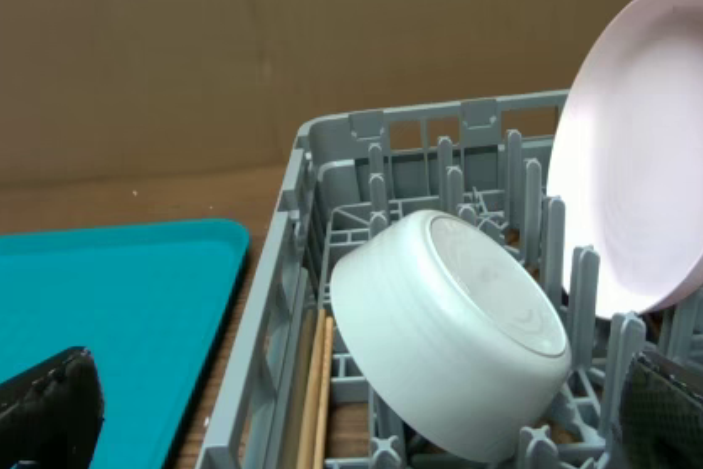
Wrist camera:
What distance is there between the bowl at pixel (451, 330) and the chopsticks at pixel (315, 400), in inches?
4.7 in.
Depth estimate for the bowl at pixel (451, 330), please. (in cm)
20.8 cm.
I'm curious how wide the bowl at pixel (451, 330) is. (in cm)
10.1 cm.
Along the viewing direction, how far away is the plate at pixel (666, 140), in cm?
30.1 cm.
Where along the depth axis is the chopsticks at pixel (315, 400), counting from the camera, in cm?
29.2 cm.
